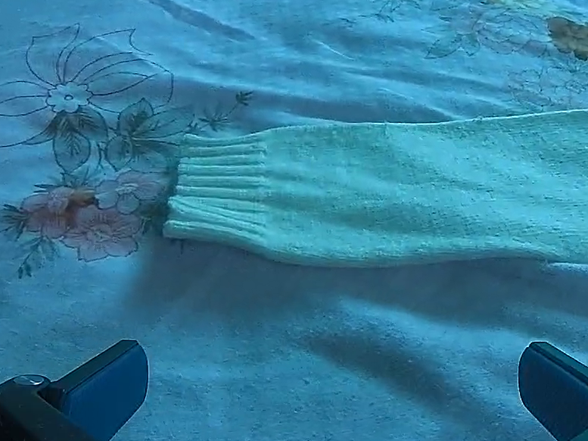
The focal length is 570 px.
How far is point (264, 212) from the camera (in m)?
0.193
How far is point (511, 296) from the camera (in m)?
0.167
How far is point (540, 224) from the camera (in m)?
0.187
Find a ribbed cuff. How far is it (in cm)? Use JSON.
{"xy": [215, 201], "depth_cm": 19.6}
